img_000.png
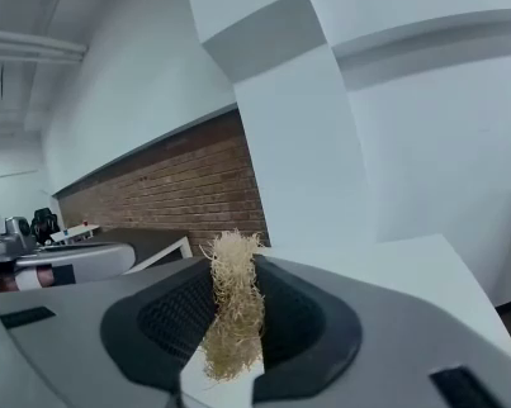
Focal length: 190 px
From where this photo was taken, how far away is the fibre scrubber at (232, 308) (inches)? 4.3
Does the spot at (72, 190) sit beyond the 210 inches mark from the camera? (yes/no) no
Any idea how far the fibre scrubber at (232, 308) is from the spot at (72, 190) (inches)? 144.7
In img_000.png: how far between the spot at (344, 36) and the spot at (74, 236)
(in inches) 119.5
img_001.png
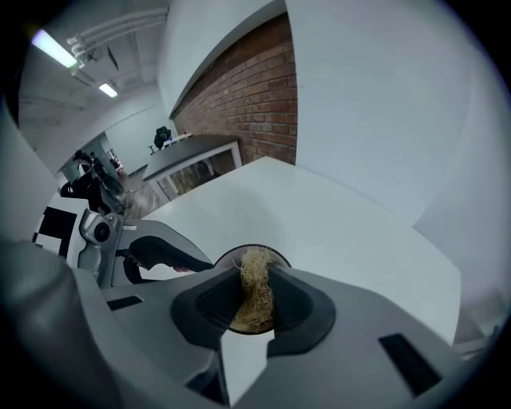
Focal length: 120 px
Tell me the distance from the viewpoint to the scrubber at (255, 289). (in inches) 3.6
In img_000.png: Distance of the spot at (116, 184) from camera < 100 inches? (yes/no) yes
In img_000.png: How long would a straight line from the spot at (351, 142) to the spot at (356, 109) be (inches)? 7.6
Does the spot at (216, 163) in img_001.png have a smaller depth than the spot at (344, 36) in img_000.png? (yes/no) no
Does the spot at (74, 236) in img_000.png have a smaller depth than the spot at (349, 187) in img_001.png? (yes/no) no
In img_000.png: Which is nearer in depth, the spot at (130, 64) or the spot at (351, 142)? spot at (351, 142)
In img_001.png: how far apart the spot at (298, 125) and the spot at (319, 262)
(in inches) 14.5
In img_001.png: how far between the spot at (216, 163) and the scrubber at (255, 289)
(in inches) 68.2
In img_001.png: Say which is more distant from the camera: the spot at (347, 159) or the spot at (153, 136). spot at (153, 136)
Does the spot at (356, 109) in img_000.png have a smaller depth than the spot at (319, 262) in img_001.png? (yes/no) no
